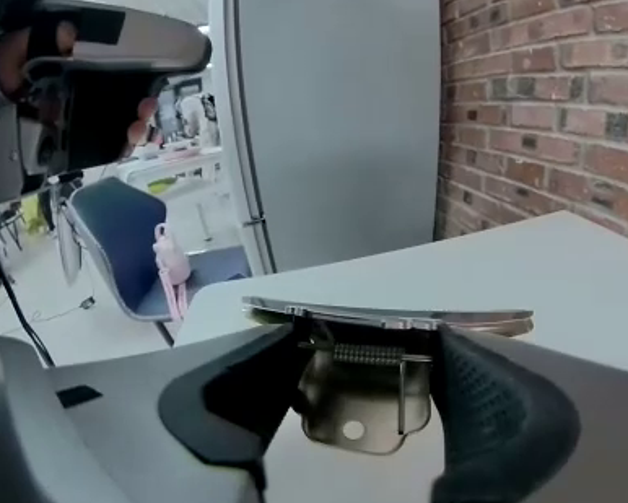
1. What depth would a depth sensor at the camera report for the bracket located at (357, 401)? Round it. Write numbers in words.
eleven centimetres
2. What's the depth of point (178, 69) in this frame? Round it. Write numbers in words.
twelve centimetres
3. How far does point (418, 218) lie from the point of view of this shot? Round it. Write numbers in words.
seventy centimetres
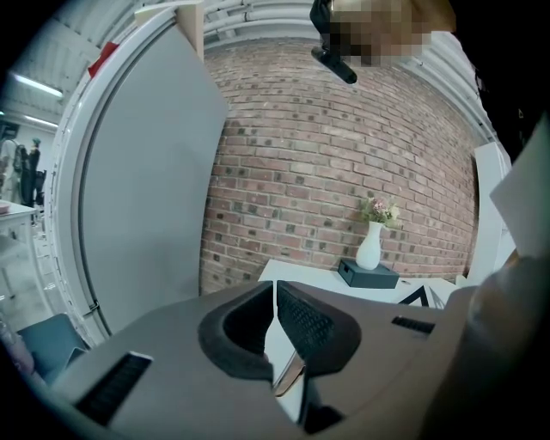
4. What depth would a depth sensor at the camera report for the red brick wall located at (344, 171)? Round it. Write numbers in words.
fifty-eight centimetres
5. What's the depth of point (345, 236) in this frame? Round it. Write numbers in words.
fifty-nine centimetres
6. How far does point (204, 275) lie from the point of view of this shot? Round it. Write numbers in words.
sixty-nine centimetres
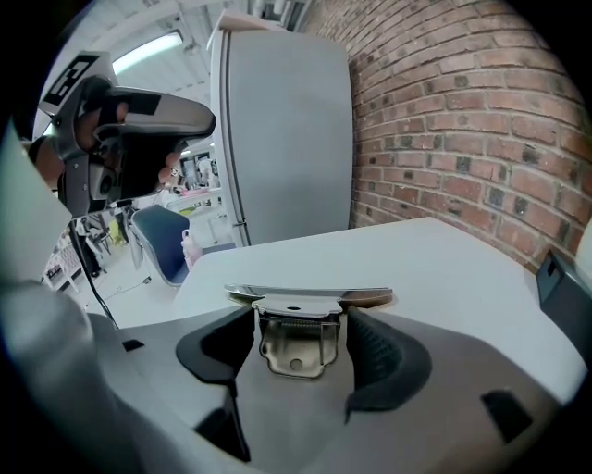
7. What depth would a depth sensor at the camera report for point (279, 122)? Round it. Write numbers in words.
forty-three centimetres
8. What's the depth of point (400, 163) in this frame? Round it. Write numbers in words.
forty-one centimetres
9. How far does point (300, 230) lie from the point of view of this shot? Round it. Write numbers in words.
sixty-five centimetres
